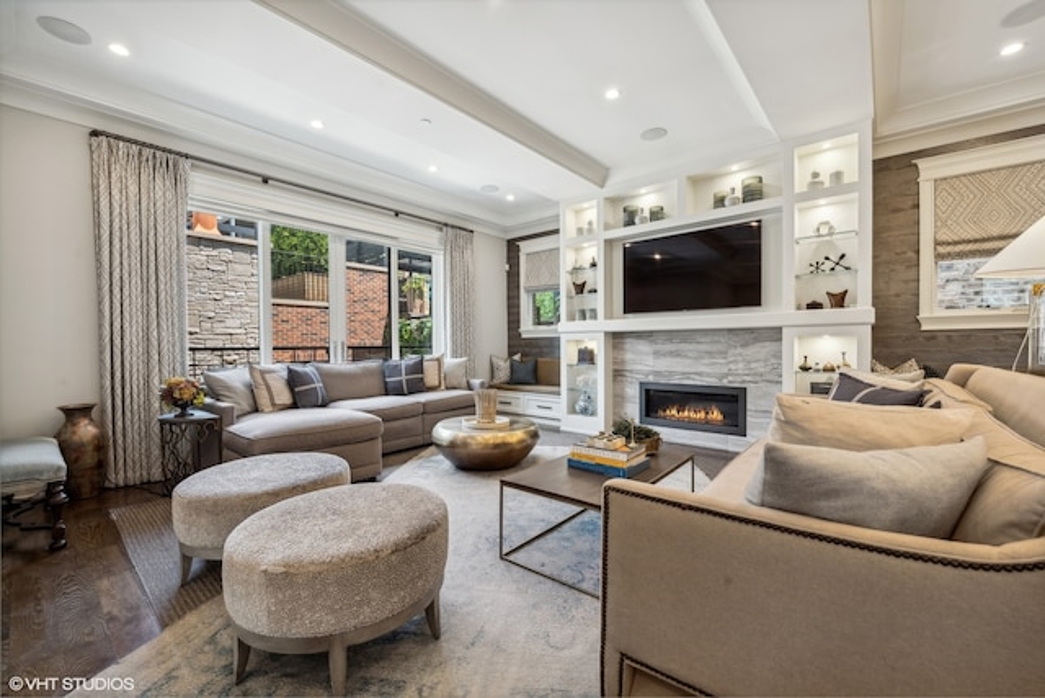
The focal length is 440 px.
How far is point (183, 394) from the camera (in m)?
2.94
